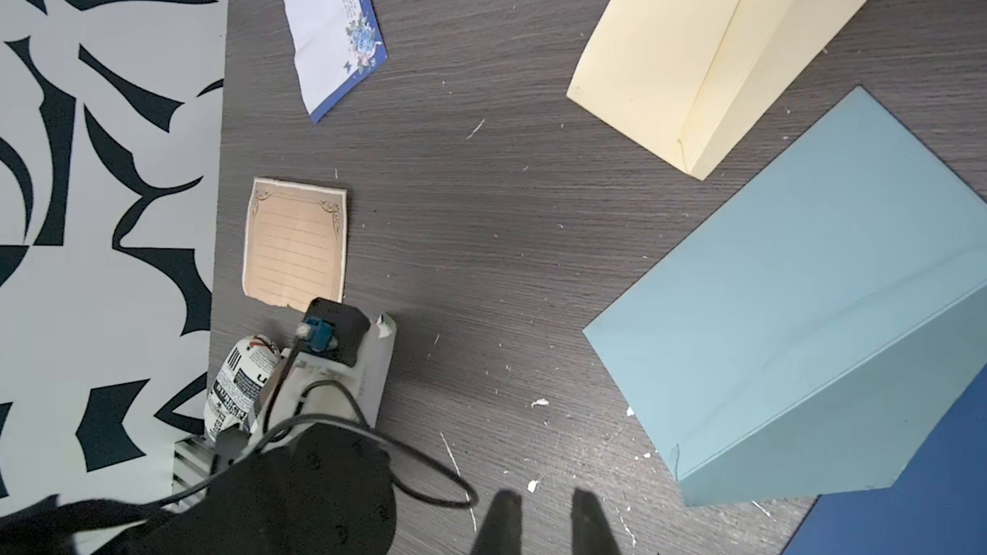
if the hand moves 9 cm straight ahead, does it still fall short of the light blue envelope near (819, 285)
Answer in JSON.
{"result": true}
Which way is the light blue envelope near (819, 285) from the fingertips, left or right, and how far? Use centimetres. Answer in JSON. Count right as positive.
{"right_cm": 14.7}
